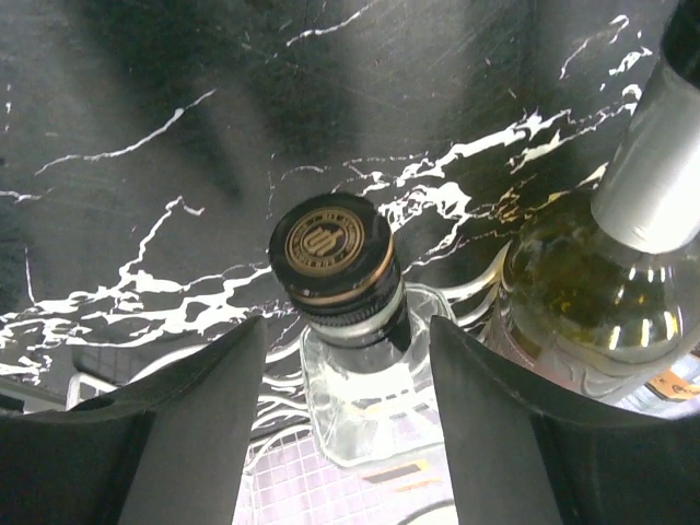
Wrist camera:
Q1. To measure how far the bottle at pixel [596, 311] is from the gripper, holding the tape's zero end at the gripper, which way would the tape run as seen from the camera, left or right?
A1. Right

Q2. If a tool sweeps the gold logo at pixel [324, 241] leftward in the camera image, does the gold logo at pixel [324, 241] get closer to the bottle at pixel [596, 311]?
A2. No

